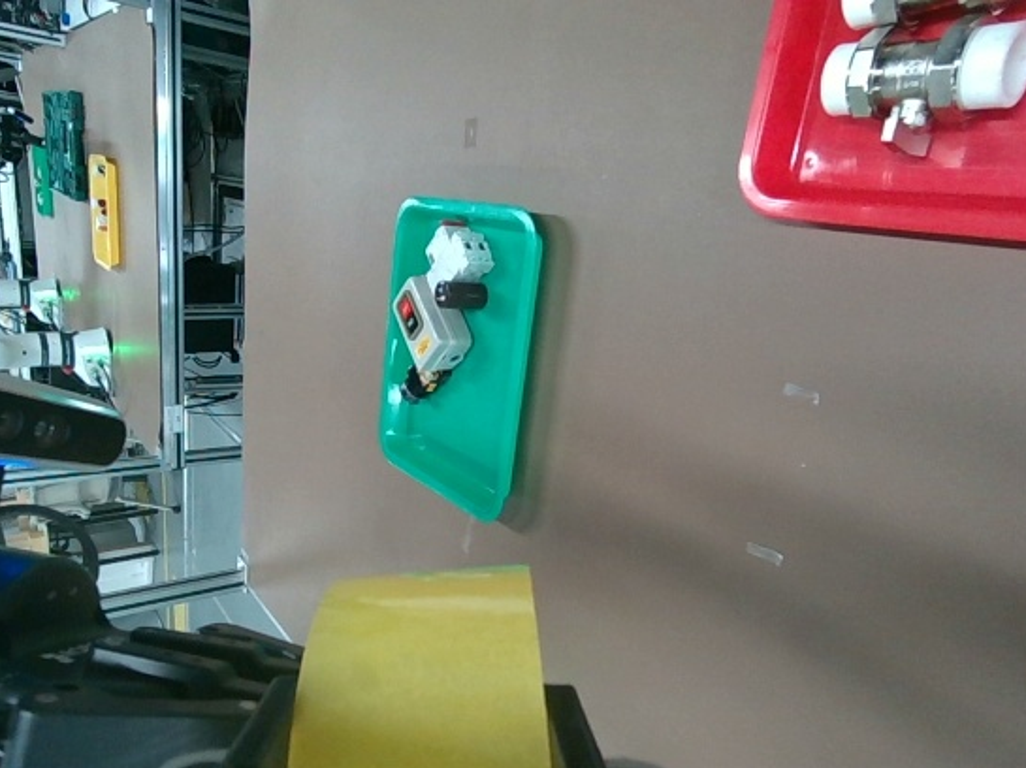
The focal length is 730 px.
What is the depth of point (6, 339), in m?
2.34
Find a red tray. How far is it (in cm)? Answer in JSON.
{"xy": [994, 179], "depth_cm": 41.6}
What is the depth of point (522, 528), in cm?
80.5
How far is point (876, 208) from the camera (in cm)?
45.0
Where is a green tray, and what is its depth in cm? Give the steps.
Location: (450, 441)
Edge pixels: (437, 491), (474, 202)
Size in the image = sqrt((474 - 437)^2 + (491 - 202)^2) = 291 px
Real size: about 33.4 cm
Depth = focal length * real size / size in the image = 730 * 33.4 / 291 = 83.8 cm
